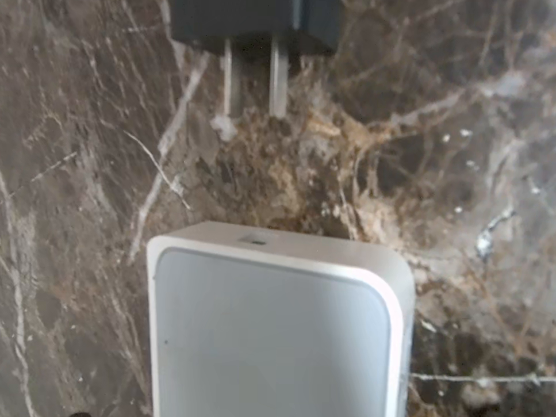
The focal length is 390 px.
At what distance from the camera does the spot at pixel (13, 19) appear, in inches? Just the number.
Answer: 6.0
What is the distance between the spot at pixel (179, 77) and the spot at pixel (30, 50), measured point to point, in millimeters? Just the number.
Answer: 71
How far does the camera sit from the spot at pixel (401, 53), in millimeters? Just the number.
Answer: 92
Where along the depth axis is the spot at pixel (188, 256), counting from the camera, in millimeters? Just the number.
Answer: 101
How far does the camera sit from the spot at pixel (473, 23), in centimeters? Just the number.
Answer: 8.5
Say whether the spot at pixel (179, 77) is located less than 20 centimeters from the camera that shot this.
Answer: yep
